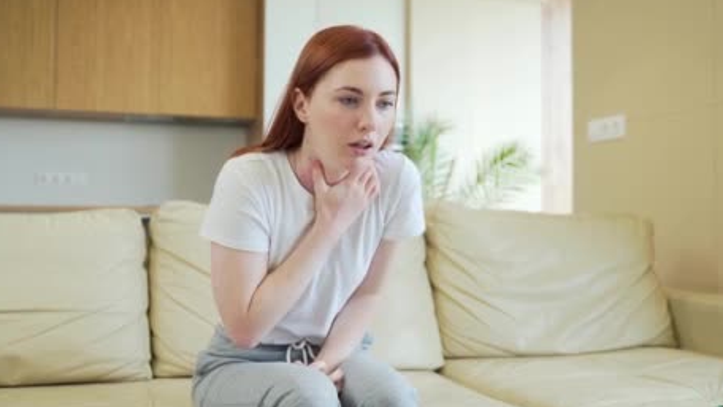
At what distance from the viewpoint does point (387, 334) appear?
1.83 meters

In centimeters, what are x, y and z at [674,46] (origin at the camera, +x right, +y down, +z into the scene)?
(128, -64, 294)

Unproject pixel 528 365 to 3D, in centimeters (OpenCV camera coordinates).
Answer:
(44, 43, 186)

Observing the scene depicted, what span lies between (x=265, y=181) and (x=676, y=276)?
2.27 m

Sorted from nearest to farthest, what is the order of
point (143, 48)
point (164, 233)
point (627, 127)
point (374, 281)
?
point (374, 281)
point (164, 233)
point (627, 127)
point (143, 48)

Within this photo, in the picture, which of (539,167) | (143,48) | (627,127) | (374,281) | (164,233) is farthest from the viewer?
(539,167)

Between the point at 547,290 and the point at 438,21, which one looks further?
the point at 438,21

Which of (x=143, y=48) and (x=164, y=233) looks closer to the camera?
(x=164, y=233)

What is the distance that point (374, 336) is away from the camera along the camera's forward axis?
5.96 ft

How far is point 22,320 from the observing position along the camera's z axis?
1576 mm

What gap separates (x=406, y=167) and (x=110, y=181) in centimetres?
382

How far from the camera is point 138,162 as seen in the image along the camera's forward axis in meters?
4.88

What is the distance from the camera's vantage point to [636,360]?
6.33ft

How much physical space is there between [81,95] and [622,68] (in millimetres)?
3163

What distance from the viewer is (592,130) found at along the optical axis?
135 inches

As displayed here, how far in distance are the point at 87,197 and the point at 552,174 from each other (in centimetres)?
372

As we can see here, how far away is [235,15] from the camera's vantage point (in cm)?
478

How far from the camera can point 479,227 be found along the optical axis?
6.85 feet

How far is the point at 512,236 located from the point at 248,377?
3.81 ft

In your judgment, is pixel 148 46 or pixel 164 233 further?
pixel 148 46

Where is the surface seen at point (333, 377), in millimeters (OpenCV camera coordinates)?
(-48, 304, 1231)

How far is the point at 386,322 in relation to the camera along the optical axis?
1.84m

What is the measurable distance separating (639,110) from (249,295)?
2.45 metres
